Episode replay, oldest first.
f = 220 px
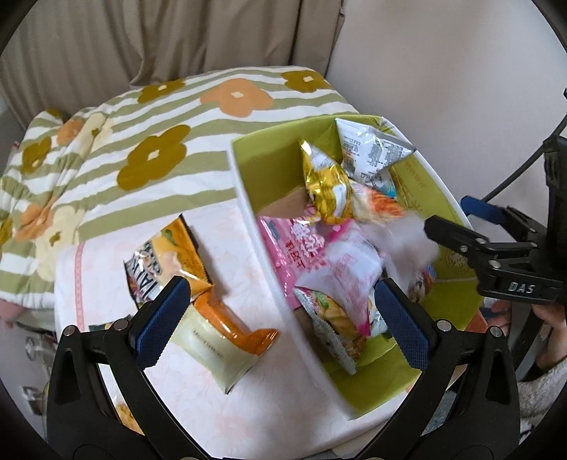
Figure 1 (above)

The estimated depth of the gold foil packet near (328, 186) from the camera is 26.4 cm.
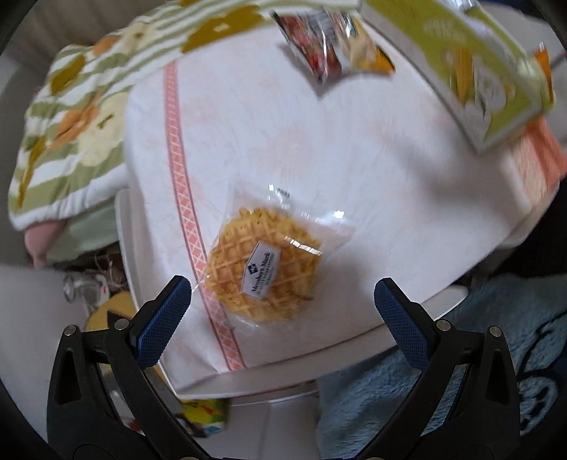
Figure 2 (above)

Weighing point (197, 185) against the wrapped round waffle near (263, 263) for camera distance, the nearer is the wrapped round waffle near (263, 263).
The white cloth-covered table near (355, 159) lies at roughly 19.9 cm from the camera.
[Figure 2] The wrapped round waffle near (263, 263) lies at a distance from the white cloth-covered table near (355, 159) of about 13.0 cm.
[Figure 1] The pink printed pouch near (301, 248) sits 25.6 cm from the camera.
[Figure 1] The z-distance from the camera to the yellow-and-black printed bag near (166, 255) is 22.3 cm.
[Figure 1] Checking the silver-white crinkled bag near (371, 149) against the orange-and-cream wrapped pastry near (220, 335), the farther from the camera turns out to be the silver-white crinkled bag.
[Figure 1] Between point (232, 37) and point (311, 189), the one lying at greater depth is point (232, 37).
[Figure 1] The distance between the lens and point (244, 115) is 72.1 cm.
